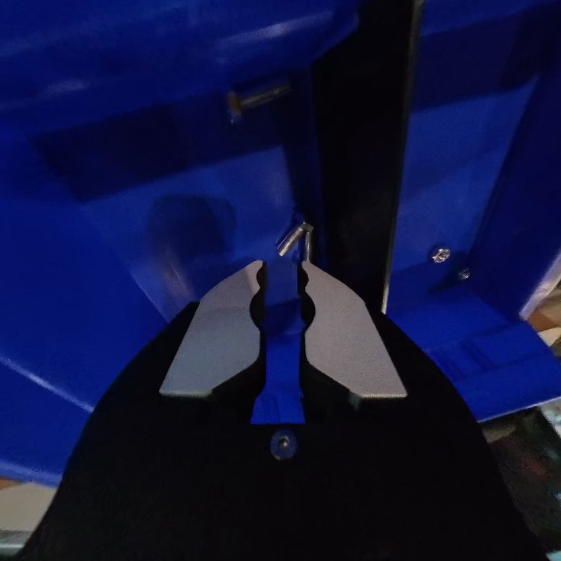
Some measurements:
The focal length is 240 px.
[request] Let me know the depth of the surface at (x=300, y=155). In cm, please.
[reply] 13.1 cm, roughly.
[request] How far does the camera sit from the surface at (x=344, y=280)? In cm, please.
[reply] I'd say 15.0 cm.
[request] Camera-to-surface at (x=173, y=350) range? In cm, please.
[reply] 7.5 cm.
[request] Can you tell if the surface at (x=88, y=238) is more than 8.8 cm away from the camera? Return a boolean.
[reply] true
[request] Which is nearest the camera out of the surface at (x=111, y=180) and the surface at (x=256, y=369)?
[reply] The nearer one is the surface at (x=256, y=369).
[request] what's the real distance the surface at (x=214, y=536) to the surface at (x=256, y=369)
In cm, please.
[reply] They're about 3.6 cm apart.
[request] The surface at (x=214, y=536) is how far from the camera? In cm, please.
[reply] Looks like 3.8 cm.
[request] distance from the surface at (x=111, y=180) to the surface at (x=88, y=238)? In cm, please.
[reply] Best guess: 3.5 cm.
